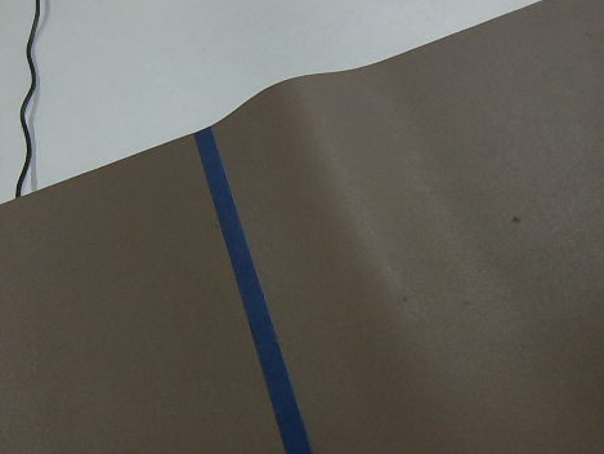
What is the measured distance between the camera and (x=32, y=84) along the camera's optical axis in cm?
53.5

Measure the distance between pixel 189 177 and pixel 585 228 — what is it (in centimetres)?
18.9

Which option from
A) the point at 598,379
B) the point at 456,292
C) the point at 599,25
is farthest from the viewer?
the point at 599,25

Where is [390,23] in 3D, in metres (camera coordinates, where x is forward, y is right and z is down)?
(0.492, 0.072, -0.164)

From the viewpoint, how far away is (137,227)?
301mm

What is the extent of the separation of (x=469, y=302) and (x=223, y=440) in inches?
4.55

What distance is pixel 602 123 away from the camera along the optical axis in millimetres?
280

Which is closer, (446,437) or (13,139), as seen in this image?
(446,437)

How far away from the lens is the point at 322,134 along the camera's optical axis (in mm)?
306

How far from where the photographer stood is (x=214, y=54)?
1.681 ft

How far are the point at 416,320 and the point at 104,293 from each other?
0.15 meters

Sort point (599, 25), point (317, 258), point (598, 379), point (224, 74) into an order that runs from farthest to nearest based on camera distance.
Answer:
point (224, 74) > point (599, 25) > point (317, 258) > point (598, 379)

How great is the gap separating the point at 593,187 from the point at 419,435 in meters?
0.13

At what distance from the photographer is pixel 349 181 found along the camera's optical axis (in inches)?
11.41

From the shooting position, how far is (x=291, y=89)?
1.048 ft

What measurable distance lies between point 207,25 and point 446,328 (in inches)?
15.28

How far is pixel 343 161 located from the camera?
296mm

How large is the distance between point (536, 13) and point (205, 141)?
188 millimetres

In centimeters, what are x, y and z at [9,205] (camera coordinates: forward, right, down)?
(32.5, -15.8, -1.1)

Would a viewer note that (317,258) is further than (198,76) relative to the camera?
No

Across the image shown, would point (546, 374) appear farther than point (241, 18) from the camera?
No

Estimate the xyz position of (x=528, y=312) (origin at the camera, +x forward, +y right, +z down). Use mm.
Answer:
(240, 91, 35)

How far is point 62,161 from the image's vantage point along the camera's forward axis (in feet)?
1.58
